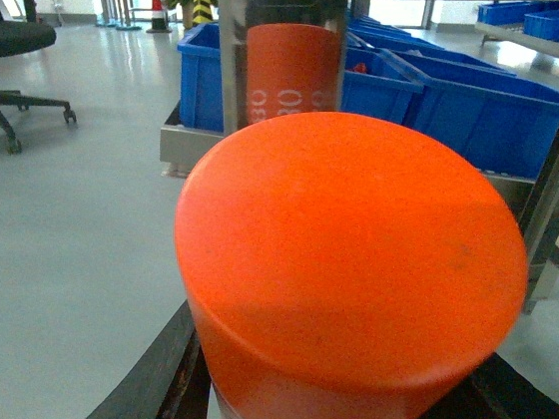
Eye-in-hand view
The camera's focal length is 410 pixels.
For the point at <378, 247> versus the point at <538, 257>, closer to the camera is the point at <378, 247>.
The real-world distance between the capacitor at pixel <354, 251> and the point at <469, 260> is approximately 18 millimetres.
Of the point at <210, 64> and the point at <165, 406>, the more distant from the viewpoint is the point at <210, 64>.
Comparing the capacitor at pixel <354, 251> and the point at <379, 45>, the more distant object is the point at <379, 45>.
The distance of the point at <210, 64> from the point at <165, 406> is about 759 millimetres.
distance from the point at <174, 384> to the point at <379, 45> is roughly 1536 millimetres
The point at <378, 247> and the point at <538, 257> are 938 millimetres apart.
